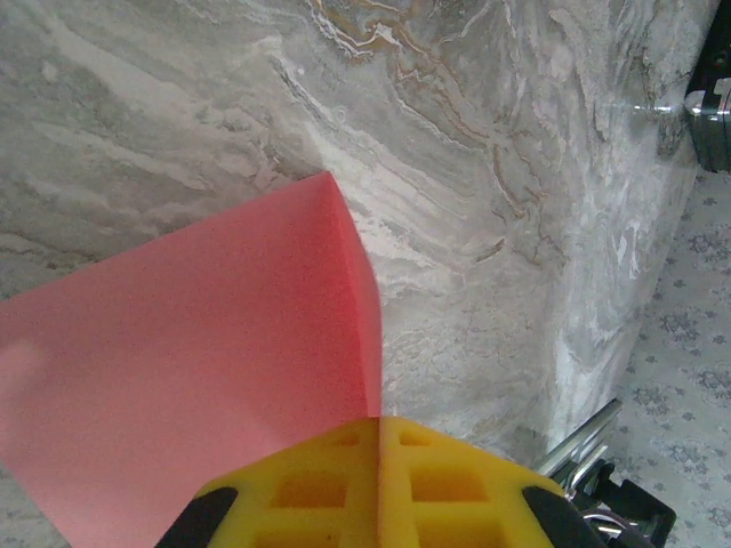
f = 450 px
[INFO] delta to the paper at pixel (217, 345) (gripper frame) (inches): left by 1.6 / up by 0.2 / forward by 1.0
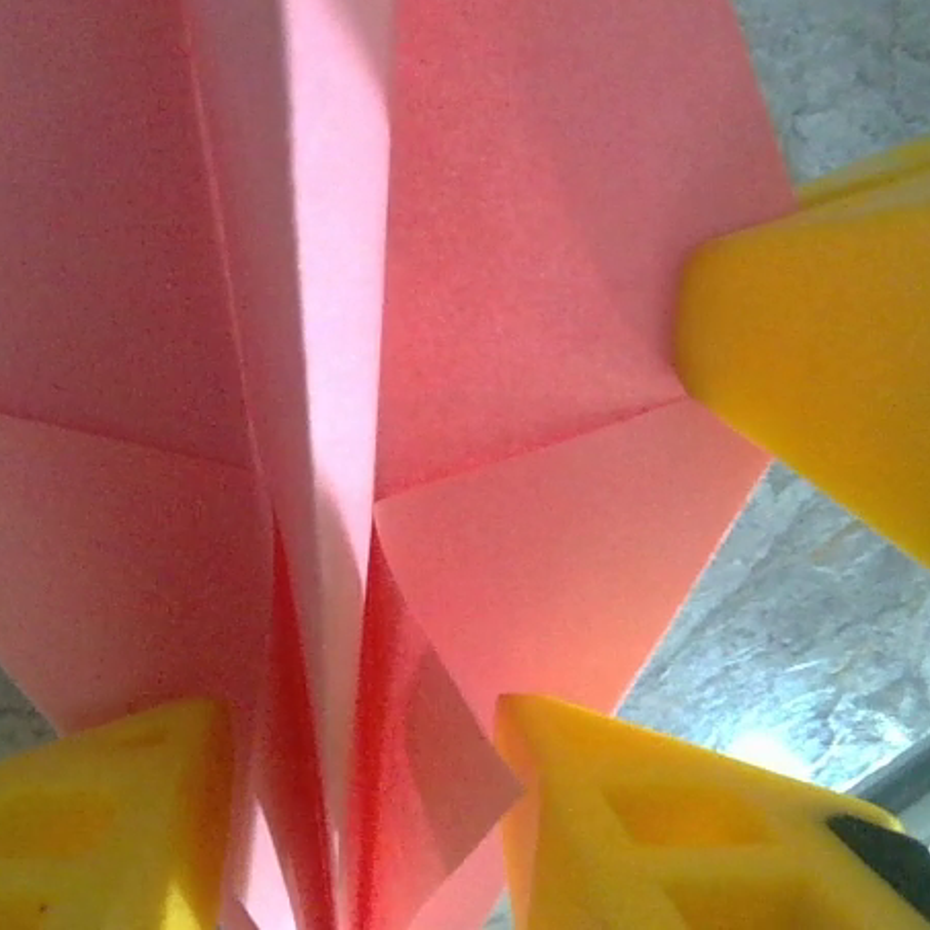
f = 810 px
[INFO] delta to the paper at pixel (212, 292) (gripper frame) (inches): left by 0.6 / up by 2.0 / forward by 0.4
